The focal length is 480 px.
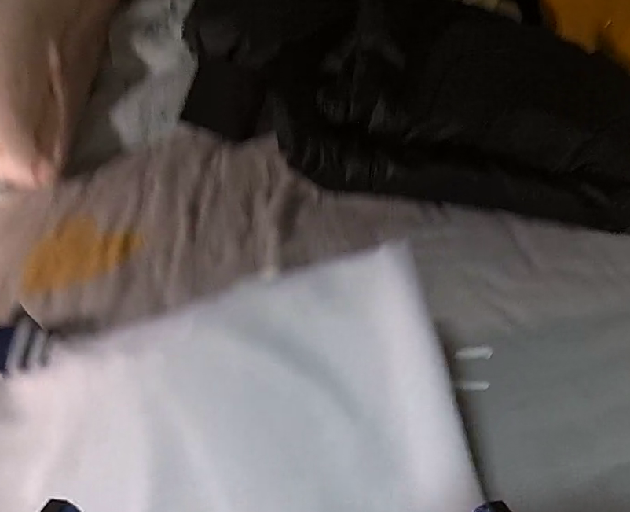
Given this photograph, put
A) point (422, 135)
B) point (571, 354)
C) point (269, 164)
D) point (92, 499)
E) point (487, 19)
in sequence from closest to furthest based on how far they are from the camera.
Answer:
1. point (92, 499)
2. point (571, 354)
3. point (422, 135)
4. point (487, 19)
5. point (269, 164)

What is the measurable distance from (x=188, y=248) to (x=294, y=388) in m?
0.228

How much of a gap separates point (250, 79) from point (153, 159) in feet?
0.474

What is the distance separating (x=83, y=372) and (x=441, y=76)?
299 millimetres

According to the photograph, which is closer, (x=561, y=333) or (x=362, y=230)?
(x=561, y=333)

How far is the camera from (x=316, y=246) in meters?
0.332

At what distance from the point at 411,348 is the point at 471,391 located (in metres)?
0.077

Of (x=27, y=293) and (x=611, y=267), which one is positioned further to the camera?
(x=27, y=293)

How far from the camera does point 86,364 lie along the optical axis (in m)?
0.206

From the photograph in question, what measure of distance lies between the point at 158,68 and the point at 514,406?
23.21 inches

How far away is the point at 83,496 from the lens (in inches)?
6.41

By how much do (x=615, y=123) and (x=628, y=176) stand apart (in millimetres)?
47

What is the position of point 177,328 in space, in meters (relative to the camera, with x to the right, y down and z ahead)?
(-0.056, 0.028, 0.189)

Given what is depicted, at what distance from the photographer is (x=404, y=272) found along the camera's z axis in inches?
6.99

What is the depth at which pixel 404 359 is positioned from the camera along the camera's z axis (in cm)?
15.6

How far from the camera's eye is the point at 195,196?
430 mm

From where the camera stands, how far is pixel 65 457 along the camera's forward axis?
18.0cm

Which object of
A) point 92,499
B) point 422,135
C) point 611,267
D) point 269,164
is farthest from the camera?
point 269,164

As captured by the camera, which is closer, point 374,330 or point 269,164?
point 374,330

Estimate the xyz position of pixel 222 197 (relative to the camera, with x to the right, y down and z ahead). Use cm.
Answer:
(-7.9, -5.3, 41.8)

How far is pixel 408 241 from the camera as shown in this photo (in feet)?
1.045

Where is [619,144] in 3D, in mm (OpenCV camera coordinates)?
(204, -87, 275)

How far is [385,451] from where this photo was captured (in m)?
0.141
